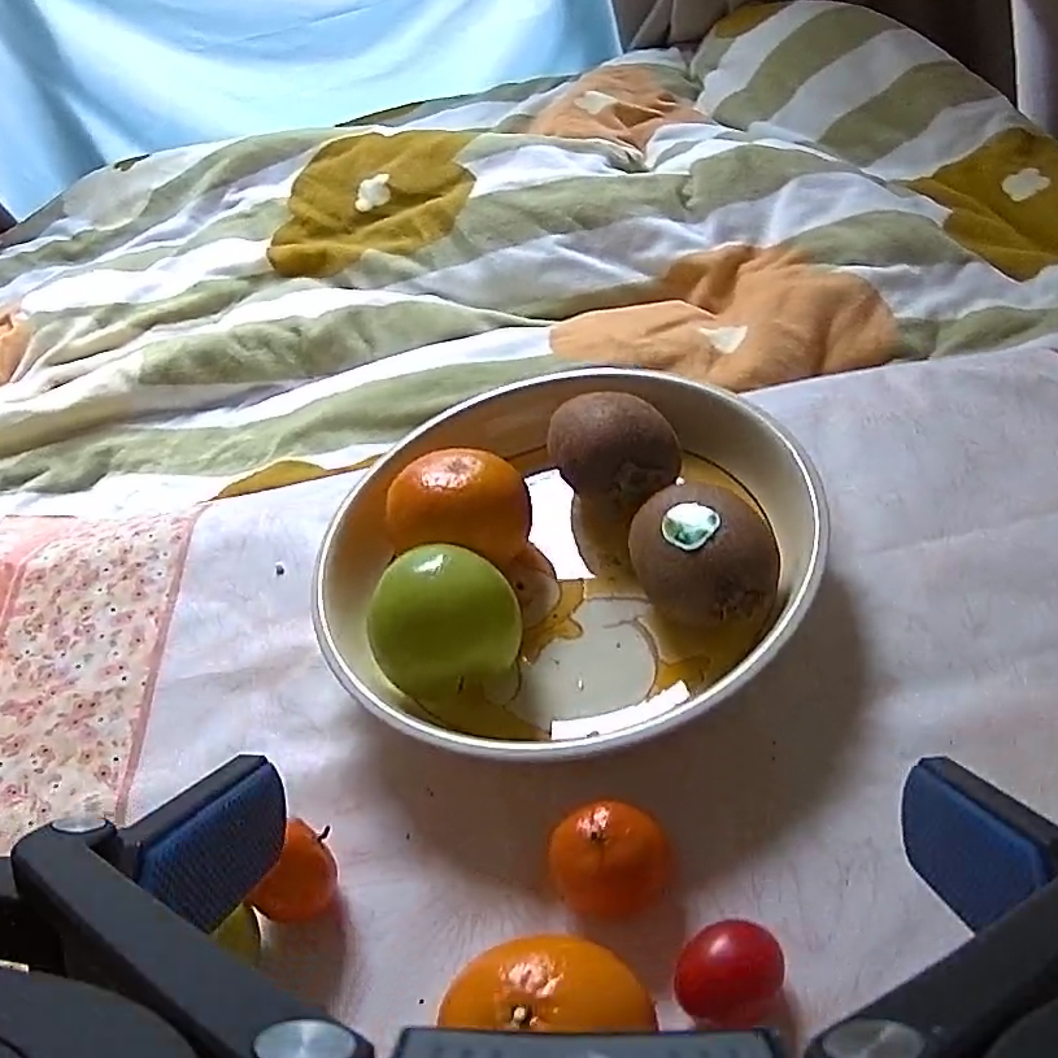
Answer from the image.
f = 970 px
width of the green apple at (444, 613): 5.4 cm
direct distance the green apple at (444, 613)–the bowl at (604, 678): 6.5 cm
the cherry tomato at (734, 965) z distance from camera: 25.1 cm
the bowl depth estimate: 35.4 cm
